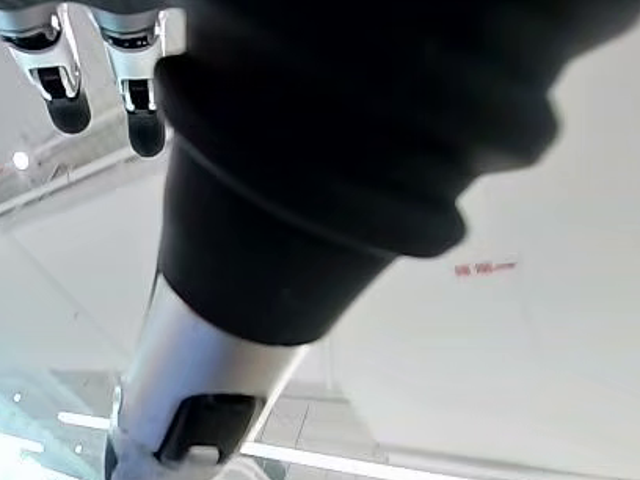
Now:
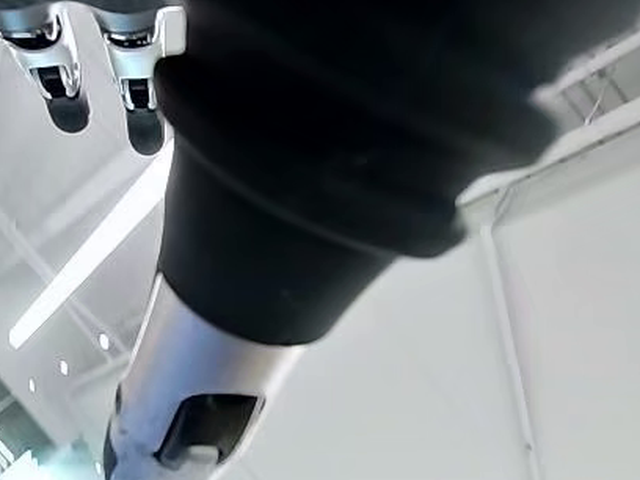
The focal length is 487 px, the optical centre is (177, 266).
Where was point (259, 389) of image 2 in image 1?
on the gripper
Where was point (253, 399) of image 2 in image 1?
on the gripper
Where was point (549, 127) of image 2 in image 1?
on the gripper
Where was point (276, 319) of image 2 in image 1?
on the gripper
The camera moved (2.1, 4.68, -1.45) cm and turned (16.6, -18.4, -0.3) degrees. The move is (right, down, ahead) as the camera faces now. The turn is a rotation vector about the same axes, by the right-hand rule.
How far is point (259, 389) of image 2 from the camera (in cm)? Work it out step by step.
Match in image 1: it moves with the camera, so can't triangulate
Depth by eye ~ 11.2 cm
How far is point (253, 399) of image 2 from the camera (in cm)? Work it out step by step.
Match in image 1: it moves with the camera, so can't triangulate
Depth by eye ~ 11.4 cm
